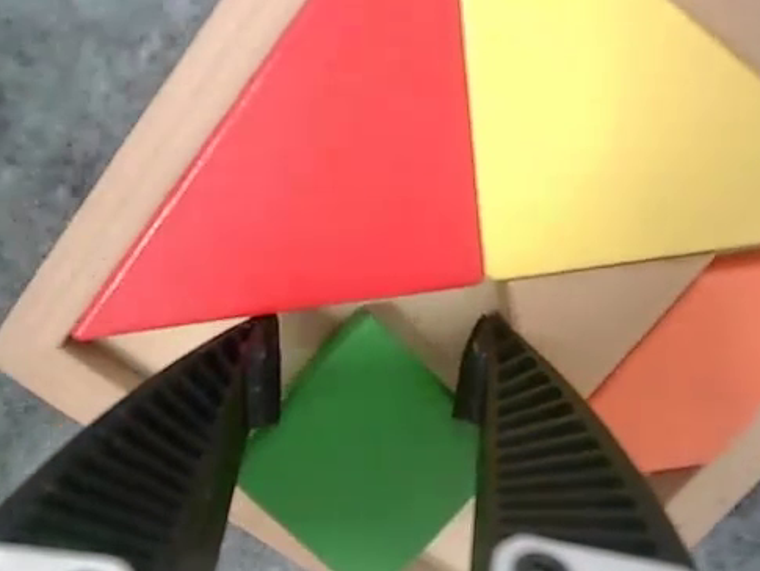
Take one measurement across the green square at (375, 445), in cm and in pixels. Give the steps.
Actual size ≈ 3.7 cm
Endpoints: (294, 537), (436, 378)
Size in the image = √((436 − 294)² + (537 − 378)²) = 213 px
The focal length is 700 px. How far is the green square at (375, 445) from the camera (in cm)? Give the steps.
Depth = focal length × actual size / size in the image = 700 × 3.7 / 213 = 12.2 cm
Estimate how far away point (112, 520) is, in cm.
8.2
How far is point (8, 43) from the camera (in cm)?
11.6
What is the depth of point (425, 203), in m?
0.113
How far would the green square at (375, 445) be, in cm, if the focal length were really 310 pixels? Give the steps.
Depth = focal length × actual size / size in the image = 310 × 3.7 / 213 = 5.4 cm
